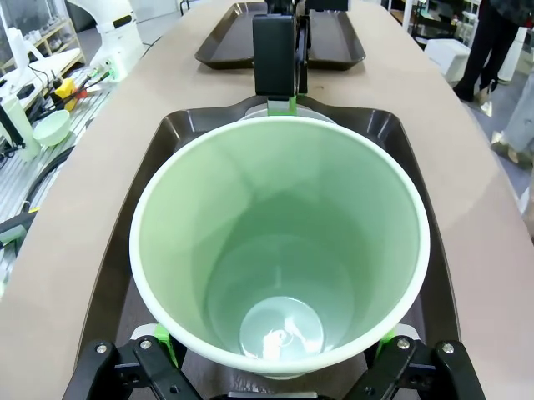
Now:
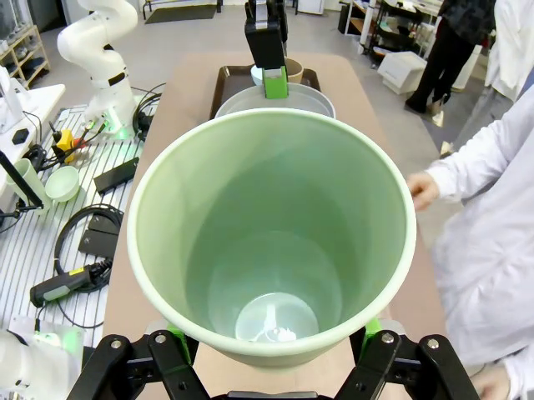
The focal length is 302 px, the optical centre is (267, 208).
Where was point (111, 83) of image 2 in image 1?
[116, 26]
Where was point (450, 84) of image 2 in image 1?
[496, 71]
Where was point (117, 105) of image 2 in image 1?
[122, 51]
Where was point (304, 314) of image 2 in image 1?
moved
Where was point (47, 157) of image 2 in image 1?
[47, 106]
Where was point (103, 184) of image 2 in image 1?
hidden
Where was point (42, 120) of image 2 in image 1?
[50, 77]
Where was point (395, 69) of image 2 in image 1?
[439, 56]
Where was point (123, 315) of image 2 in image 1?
[42, 239]
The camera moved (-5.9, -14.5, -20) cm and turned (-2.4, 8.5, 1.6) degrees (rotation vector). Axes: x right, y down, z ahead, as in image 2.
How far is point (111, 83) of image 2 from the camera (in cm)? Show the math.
In image 1: (116, 26)
Lens distortion: too large to triangulate
Depth by eye ≈ 76.1 cm
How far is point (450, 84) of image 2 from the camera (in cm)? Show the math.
In image 1: (496, 71)
Lens distortion: too large to triangulate
Depth by eye ≈ 203.4 cm
